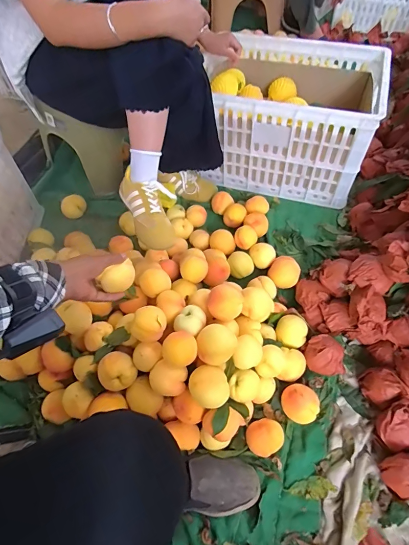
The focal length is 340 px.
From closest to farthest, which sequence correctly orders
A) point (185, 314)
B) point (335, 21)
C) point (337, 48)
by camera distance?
point (185, 314)
point (337, 48)
point (335, 21)

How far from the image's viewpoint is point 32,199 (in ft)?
3.376

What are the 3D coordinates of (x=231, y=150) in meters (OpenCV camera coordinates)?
(0.080, -0.358, 0.994)

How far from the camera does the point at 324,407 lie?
728 millimetres

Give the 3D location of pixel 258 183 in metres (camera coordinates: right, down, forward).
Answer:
(0.172, -0.280, 1.071)

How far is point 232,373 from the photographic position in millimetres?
663

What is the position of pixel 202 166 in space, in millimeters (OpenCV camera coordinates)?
(-5, -304, 975)

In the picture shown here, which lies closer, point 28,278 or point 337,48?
point 28,278

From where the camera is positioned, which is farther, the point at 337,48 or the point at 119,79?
the point at 337,48

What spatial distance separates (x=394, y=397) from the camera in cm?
67.7

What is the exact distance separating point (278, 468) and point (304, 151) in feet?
2.538

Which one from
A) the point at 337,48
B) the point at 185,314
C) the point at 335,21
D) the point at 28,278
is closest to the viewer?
the point at 28,278

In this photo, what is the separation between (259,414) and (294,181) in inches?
26.39

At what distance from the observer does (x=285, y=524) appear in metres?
0.628

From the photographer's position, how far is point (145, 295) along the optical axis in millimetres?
738

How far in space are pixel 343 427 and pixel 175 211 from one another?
690mm

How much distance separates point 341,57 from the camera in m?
1.008

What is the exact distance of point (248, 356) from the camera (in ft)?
2.182

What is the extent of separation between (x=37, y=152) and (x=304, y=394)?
1.169 metres

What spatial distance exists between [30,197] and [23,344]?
768mm

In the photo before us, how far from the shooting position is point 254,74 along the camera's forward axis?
1.118 metres

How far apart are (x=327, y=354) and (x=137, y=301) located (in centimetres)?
42.4

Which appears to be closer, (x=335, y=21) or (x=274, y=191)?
(x=274, y=191)
